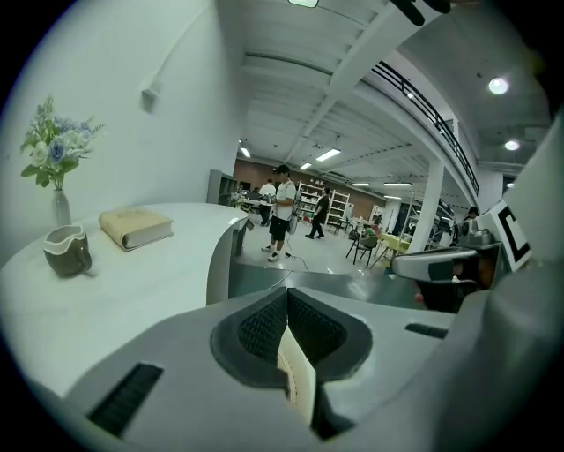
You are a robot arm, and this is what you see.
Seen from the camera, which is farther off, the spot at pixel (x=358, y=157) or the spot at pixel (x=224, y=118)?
I'd go with the spot at pixel (x=358, y=157).

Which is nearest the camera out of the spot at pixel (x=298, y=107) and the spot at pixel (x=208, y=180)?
That's the spot at pixel (x=208, y=180).

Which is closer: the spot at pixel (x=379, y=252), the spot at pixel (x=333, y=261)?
Closer: the spot at pixel (x=333, y=261)

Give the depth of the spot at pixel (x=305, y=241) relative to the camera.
3.69 m or so.

